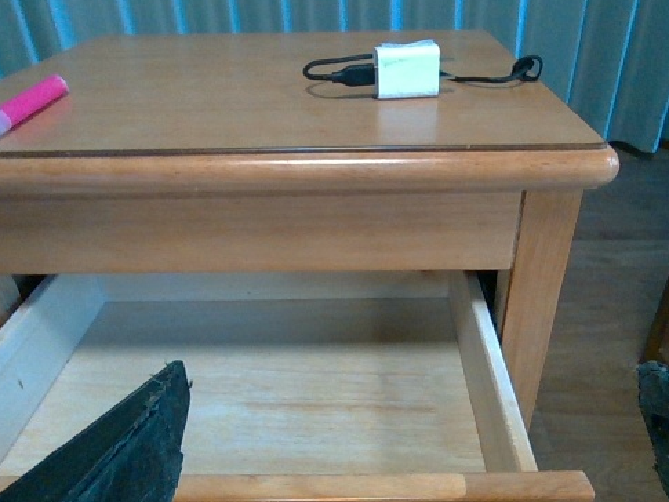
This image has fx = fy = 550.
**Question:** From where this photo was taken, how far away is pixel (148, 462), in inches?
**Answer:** 3.3 in.

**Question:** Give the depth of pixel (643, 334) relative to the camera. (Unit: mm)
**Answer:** 944 mm.

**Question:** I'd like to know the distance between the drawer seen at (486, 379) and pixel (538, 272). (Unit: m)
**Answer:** 0.083 m.

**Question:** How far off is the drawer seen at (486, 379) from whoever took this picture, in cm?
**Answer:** 35.5 cm.

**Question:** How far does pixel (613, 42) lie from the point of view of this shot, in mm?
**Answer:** 1527 mm.

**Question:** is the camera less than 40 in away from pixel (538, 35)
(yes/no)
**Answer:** No.

